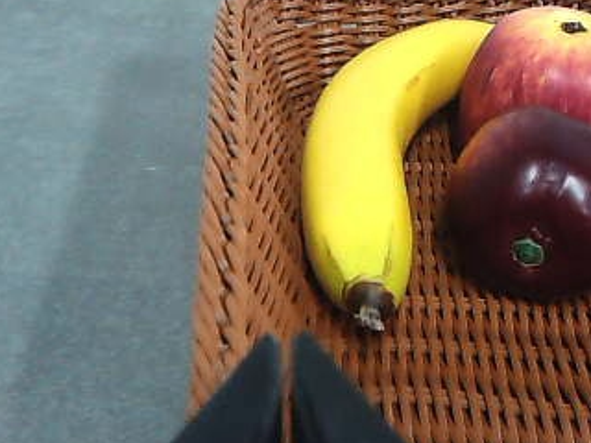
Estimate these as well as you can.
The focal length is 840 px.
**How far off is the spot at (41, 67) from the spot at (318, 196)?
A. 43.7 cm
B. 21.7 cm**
B. 21.7 cm

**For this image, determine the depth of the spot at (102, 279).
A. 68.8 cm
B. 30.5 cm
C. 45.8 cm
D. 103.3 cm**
B. 30.5 cm

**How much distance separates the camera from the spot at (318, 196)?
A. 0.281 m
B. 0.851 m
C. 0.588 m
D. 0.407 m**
A. 0.281 m

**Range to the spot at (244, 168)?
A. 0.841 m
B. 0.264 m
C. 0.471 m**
B. 0.264 m

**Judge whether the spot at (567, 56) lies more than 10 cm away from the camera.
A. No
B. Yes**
B. Yes

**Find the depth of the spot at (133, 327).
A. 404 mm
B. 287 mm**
B. 287 mm

